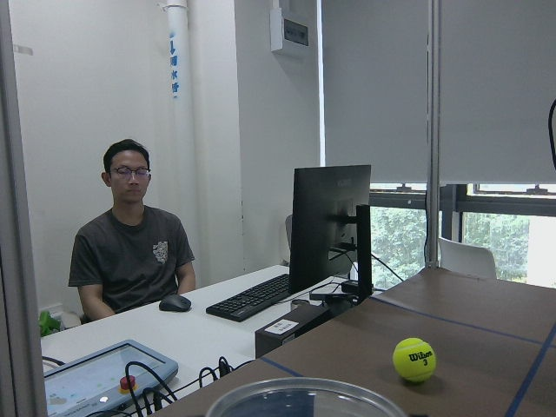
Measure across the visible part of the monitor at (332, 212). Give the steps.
Actual size ~ 30.5 cm
Edges: (330, 275), (334, 167)
Size in the image = sqrt((334 - 330)**2 + (275 - 167)**2) = 108 px
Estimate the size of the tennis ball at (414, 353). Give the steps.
Actual size ~ 6.8 cm
Edges: (414, 337), (414, 381)
Size in the image = 381 - 337 = 44 px
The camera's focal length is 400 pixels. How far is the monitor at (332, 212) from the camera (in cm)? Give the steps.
Depth = focal length * actual size / size in the image = 400 * 30.5 / 108 = 113.0 cm
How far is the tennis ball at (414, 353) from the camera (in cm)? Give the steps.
Depth = focal length * actual size / size in the image = 400 * 6.8 / 44 = 61.8 cm
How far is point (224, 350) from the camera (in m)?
0.973
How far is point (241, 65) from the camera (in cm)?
223.6
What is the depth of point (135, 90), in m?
2.430
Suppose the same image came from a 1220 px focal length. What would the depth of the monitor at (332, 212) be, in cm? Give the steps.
Depth = focal length * actual size / size in the image = 1220 * 30.5 / 108 = 344.5 cm
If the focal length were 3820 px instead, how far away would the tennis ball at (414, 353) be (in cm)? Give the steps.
Depth = focal length * actual size / size in the image = 3820 * 6.8 / 44 = 590.4 cm
